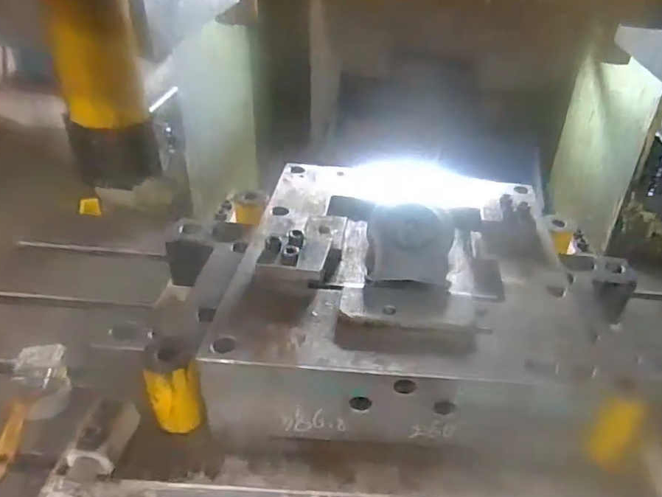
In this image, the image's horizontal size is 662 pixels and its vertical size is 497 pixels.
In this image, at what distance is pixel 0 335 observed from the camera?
3.303 ft

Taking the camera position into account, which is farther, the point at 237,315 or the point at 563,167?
the point at 563,167

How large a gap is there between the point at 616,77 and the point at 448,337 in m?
0.882

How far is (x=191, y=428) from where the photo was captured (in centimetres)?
60.5

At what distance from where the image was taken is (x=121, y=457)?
57.6cm

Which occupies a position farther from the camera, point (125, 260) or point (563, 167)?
point (563, 167)

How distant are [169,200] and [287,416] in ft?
2.367

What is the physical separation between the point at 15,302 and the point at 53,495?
0.606 metres

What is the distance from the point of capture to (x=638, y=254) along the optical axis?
1055 mm

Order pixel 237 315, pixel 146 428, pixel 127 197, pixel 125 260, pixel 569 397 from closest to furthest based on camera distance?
pixel 569 397, pixel 237 315, pixel 146 428, pixel 125 260, pixel 127 197

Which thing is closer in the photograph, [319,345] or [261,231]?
[319,345]

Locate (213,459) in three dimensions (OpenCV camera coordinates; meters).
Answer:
(-0.122, 0.227, 0.591)

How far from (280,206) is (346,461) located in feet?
1.097

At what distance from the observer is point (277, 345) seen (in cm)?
51.2

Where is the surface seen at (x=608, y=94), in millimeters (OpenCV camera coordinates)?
(629, -349, 1106)

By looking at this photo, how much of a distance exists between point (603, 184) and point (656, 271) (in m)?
0.227

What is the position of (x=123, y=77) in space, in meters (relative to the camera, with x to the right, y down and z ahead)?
(-0.142, -0.120, 0.394)

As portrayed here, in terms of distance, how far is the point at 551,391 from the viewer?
18.50 inches

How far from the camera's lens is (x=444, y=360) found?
49.2 cm

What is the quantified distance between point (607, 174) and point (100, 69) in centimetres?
105.0

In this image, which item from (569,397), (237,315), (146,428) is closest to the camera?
(569,397)

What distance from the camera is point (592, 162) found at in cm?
118.7

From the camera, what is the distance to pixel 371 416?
51.8 centimetres
